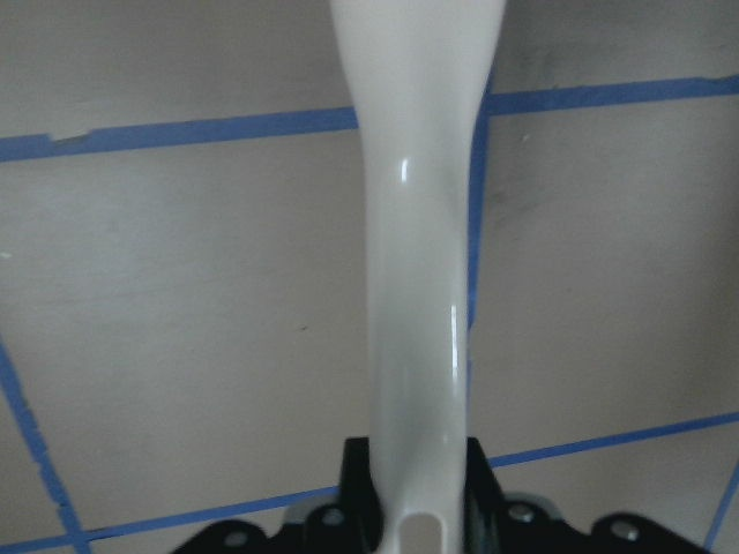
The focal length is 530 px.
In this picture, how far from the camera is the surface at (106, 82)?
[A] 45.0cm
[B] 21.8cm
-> [B] 21.8cm
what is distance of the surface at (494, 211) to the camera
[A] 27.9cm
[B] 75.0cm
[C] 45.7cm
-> [A] 27.9cm
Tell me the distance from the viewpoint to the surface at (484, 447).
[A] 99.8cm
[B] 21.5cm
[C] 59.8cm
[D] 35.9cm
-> [D] 35.9cm
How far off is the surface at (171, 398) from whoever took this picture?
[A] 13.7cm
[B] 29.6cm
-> [B] 29.6cm
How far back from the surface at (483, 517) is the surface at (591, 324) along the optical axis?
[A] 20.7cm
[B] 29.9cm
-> [A] 20.7cm
